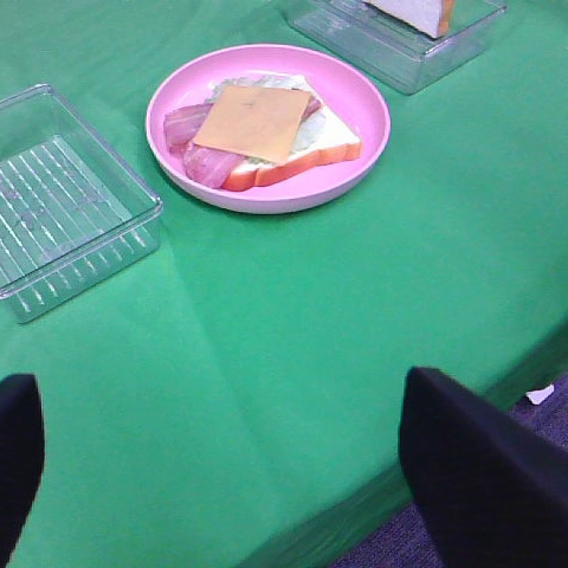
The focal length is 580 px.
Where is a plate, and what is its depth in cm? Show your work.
Position in the image: (352, 95)
Endpoints: (146, 128), (389, 128)
Size in the image = 389 - 146 = 243 px
Physical size ≈ 20.8 cm
Distance from the camera = focal length * physical size / size in the image = 580 * 20.8 / 243 = 49.6 cm
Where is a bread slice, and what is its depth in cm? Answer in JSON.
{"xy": [432, 20], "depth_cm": 61.2}
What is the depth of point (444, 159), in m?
0.516
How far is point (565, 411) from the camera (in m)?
1.054
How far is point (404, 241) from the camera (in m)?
0.459
